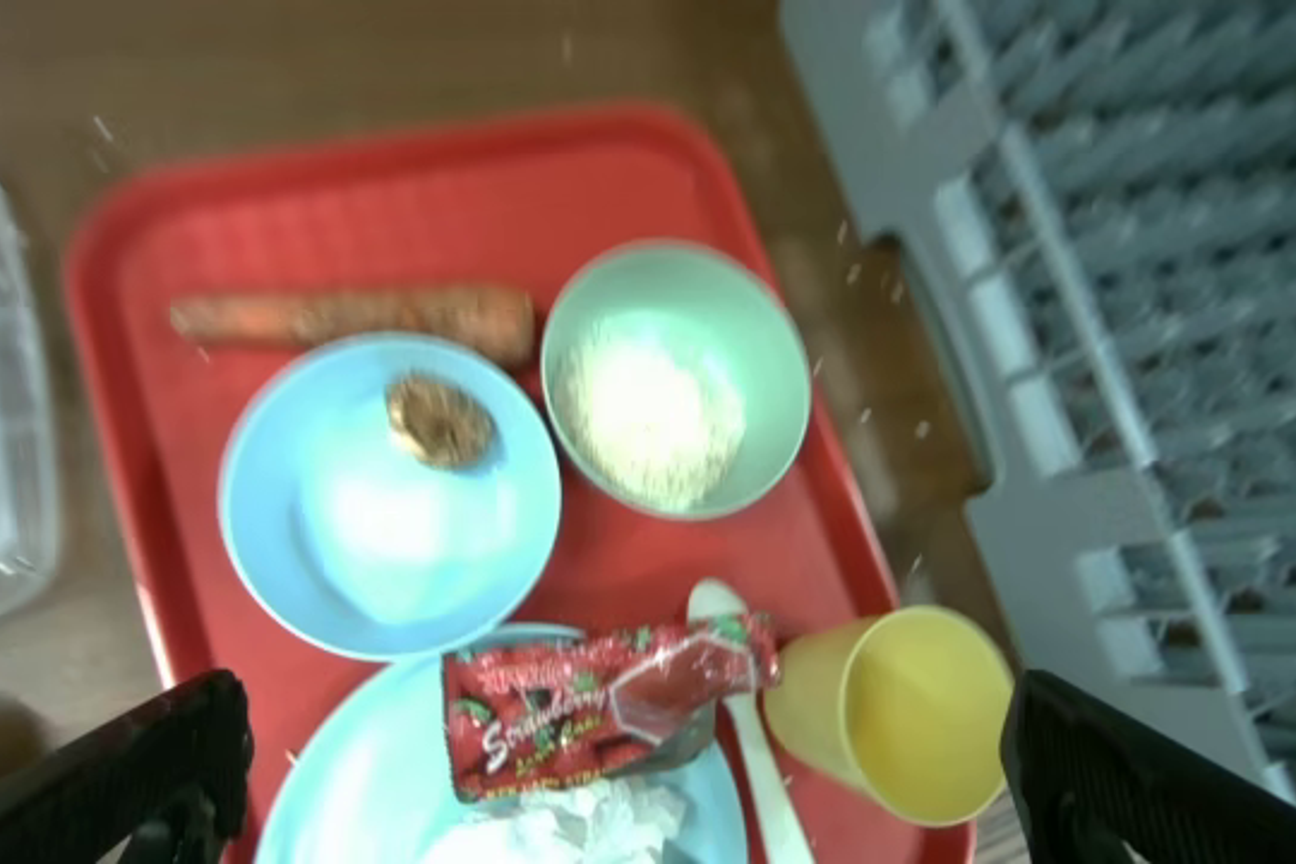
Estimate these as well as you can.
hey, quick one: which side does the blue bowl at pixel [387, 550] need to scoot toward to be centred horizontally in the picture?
right
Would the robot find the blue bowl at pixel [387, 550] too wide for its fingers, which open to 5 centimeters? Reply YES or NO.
YES.
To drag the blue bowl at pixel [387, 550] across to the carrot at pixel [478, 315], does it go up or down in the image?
up
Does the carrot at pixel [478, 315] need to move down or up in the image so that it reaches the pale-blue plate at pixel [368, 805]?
down
